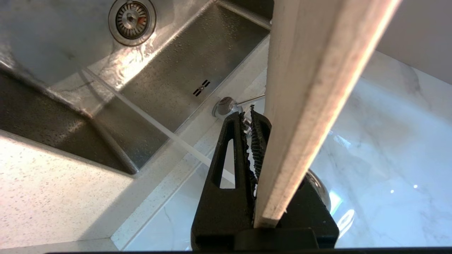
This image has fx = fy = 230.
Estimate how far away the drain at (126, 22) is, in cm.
53.3
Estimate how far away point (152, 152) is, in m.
0.52
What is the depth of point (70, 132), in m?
0.43
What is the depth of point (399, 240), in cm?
46.6
